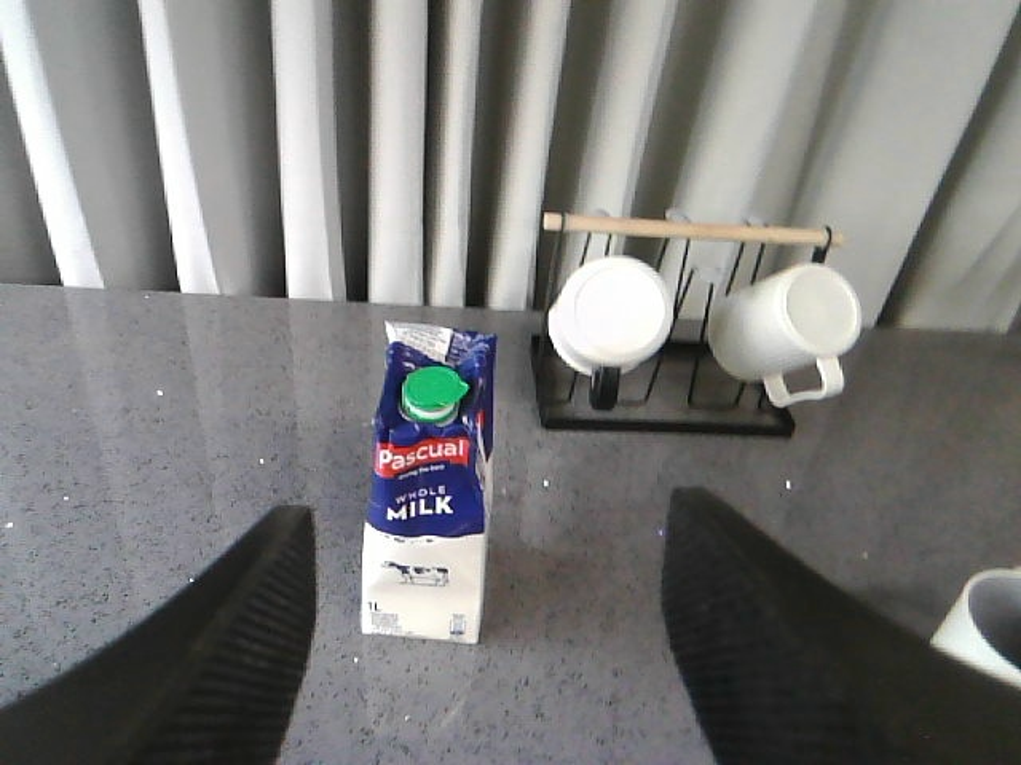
Suppose we store range-from-camera for the green cap at (x=434, y=389) and the cup. Which gets the minimum of the two ranges, the green cap at (x=434, y=389) or the cup?
The green cap.

If a slot were cut just big enough for the cup to pass through lying flat, could the green cap at (x=434, y=389) also pass through it?
Yes.

Answer true or false: the green cap at (x=434, y=389) would be the shorter one if set beside the cup.
True.

From the viewpoint of someone looking back toward the camera, is the cup on their left or right?
Left.

If this photo were rotated 180 degrees, would the cup end up right of centre?
No.

If a robot cleared objects in order of distance from the camera, nearest first, would the green cap at (x=434, y=389) be cleared before the cup?
Yes.

